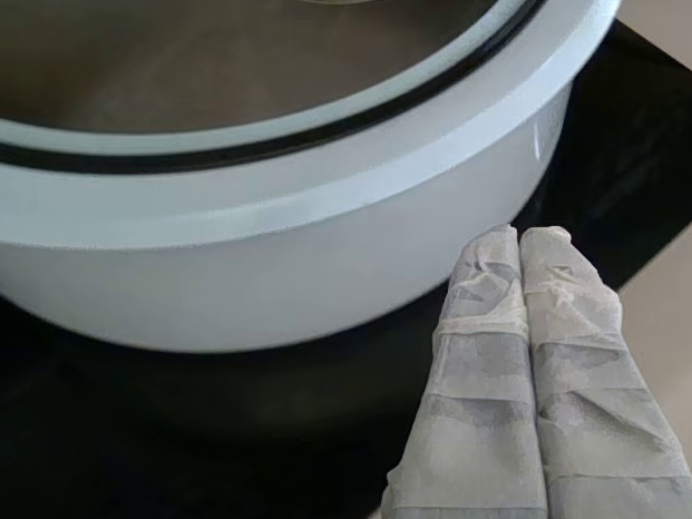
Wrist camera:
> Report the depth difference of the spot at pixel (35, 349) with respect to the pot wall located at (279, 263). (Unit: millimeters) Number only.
73
